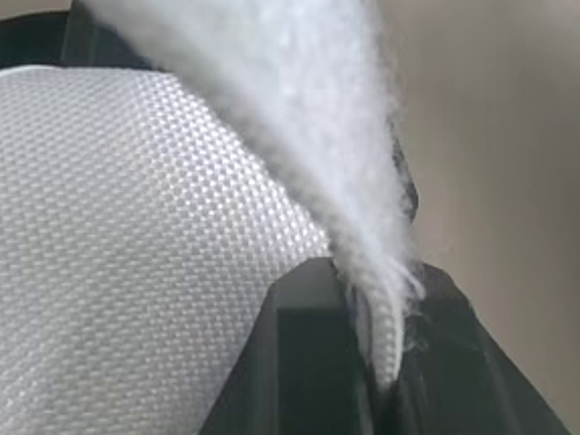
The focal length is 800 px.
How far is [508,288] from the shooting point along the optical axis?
19.2cm

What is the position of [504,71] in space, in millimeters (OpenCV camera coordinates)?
(67, -46, 252)

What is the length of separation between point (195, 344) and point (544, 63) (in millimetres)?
202

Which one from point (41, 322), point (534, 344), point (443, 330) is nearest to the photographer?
point (443, 330)

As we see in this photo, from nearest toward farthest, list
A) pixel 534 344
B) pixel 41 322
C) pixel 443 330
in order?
pixel 443 330
pixel 41 322
pixel 534 344

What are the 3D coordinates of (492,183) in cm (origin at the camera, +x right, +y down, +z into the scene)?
(5.4, -0.9, 21.6)

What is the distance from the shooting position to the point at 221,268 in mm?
103

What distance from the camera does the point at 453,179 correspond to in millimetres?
213

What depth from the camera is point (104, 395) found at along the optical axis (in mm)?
89

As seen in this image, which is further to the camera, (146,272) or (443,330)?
(146,272)

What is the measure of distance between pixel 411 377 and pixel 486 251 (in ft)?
0.454

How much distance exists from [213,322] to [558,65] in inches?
7.95

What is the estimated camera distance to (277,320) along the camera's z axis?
7.7cm

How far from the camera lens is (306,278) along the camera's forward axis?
0.086 metres

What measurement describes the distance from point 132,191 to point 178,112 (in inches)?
0.58

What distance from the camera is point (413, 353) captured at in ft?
0.221

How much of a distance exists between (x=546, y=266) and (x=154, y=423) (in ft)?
0.456

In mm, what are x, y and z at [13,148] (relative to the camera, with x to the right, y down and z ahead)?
(-40, -10, 115)

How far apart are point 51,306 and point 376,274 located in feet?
0.149

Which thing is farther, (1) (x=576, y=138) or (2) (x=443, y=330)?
(1) (x=576, y=138)

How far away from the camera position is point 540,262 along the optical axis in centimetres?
20.1

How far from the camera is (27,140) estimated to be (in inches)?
4.56
